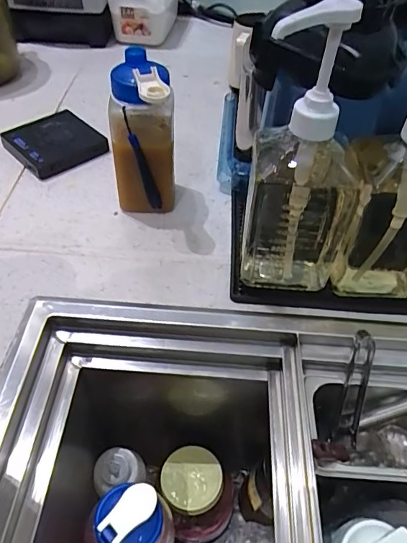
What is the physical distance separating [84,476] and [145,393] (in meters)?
0.123

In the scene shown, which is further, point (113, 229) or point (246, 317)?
point (113, 229)

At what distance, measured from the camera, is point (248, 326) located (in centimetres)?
48.6

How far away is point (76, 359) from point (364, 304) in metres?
0.333

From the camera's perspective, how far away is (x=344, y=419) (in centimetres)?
51.9

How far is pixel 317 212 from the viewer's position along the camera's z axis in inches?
18.82

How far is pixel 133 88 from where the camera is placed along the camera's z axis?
0.466 metres

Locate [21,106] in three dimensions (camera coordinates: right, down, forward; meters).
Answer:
(-0.320, -0.289, 0.769)

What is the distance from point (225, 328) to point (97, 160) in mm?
350

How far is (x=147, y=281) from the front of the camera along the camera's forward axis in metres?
0.520

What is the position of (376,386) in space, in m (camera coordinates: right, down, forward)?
(0.194, 0.129, 0.497)

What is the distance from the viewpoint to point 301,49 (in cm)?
44.4

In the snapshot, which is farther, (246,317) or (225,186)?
(225,186)

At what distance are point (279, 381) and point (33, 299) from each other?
290 mm

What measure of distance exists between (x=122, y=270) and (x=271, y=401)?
230 mm

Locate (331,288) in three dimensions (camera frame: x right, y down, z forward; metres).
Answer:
(0.146, 0.020, 0.501)

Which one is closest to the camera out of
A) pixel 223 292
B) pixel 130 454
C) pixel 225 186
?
pixel 223 292

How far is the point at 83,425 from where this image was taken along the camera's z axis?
56.2 centimetres

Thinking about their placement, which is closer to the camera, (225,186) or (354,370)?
(354,370)

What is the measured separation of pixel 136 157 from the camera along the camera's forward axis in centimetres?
52.3

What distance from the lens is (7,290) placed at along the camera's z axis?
1.652ft

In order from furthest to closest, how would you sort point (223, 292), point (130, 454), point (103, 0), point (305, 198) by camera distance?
point (103, 0) > point (130, 454) > point (223, 292) > point (305, 198)

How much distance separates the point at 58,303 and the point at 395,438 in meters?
0.417
